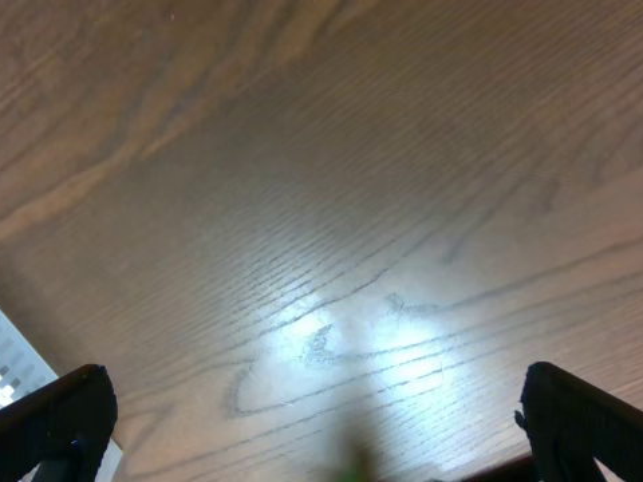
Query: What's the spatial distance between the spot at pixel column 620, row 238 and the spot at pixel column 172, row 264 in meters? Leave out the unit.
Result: 0.325
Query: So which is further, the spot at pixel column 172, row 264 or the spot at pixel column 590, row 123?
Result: spot at pixel column 172, row 264
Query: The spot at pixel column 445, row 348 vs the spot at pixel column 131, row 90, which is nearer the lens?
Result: spot at pixel column 131, row 90
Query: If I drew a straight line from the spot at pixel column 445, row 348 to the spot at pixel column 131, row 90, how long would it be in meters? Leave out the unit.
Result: 0.296
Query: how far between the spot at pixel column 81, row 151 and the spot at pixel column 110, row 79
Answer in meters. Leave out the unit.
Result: 0.056
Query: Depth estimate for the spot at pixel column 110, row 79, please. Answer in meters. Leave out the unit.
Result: 0.285
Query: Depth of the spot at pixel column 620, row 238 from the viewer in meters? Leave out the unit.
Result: 0.308
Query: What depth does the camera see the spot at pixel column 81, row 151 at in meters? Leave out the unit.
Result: 0.302
